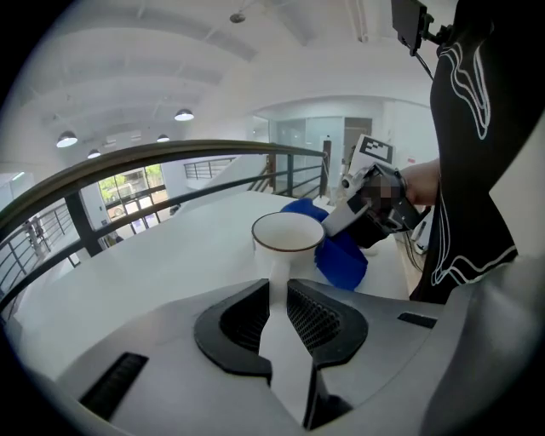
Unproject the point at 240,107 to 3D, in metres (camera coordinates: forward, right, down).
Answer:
(3.331, -1.144, -3.568)

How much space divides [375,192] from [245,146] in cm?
61.6

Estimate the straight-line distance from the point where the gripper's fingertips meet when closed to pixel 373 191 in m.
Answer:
0.173

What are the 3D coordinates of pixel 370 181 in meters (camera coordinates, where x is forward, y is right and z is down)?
(0.163, 0.140, -0.054)

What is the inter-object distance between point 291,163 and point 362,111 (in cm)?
445.2

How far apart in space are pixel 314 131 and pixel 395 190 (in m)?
5.583

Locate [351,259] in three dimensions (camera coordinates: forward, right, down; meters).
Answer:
(0.157, 0.102, 0.055)

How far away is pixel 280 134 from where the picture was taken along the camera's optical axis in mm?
5092

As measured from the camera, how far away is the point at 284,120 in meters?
4.605

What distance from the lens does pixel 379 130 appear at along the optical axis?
10.092 feet

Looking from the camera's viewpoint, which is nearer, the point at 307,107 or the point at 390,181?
the point at 390,181

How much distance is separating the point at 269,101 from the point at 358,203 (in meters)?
4.342

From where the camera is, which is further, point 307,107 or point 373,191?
point 307,107

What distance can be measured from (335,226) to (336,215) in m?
0.016

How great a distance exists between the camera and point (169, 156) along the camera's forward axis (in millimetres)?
330

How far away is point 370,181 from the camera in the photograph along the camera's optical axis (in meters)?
0.163

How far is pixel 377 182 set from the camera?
159 mm

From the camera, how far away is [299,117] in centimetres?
431.5

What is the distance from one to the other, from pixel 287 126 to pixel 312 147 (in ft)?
4.718

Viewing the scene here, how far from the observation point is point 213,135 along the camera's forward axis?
4347mm

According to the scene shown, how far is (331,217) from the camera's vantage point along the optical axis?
167 millimetres

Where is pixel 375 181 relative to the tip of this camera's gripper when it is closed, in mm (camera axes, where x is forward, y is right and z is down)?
(50, 138, -108)
